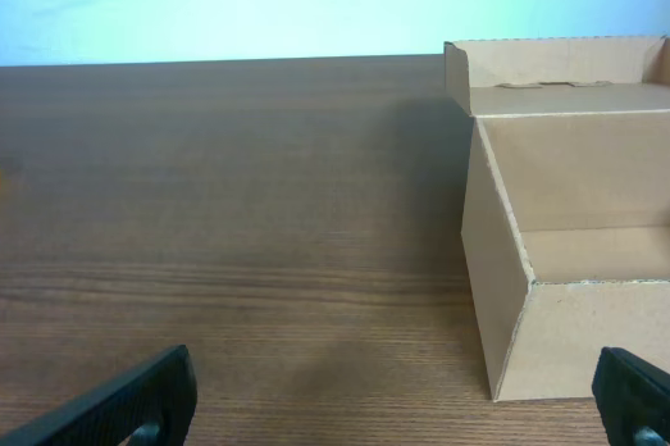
Question: How far forward along the approach axis does the box @ column 636, row 232 sit relative to the gripper's fingertips? Use a full sentence.
Answer: In the pointing direction, the distance still to close between the jaws and the box @ column 636, row 232 is 21.5 cm.

Question: State whether the box @ column 636, row 232 appears left or right of the gripper. Use a full sentence.
Answer: Relative to the gripper, the box @ column 636, row 232 is on the right.

